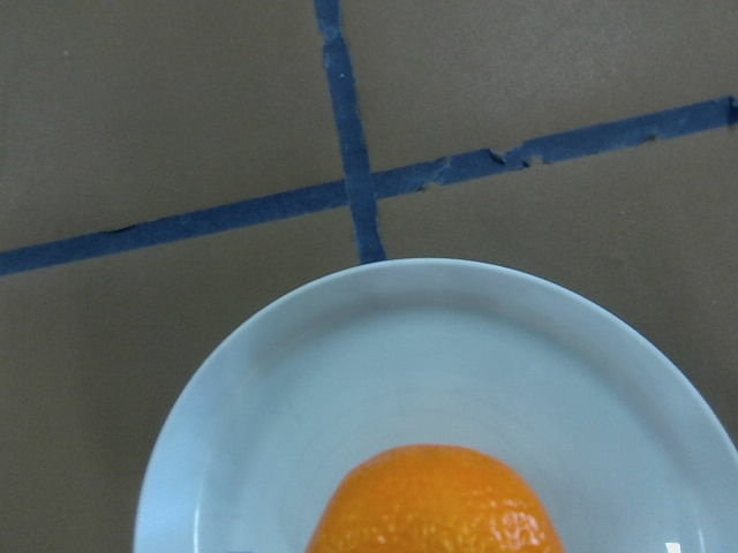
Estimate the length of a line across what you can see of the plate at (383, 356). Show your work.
True span ~ 16.1 cm
Edge pixels: (174, 406), (707, 406)
Span in pixels = 707 - 174 = 533 px
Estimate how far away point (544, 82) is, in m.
0.186
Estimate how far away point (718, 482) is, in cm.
15.1
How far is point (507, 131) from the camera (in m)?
0.186
